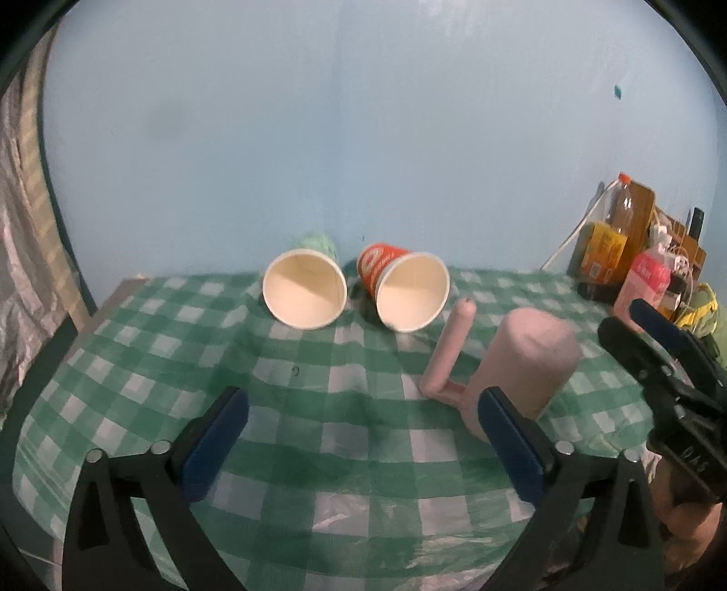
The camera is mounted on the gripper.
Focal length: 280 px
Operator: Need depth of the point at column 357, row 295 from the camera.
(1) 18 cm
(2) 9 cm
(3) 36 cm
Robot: 3
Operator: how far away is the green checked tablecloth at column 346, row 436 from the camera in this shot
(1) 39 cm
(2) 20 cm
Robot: 2
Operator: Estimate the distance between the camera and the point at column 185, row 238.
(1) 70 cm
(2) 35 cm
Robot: 2
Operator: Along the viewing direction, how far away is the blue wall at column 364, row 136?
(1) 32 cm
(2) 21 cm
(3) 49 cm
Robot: 1
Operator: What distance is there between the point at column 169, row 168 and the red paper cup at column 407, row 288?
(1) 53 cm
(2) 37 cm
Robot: 2
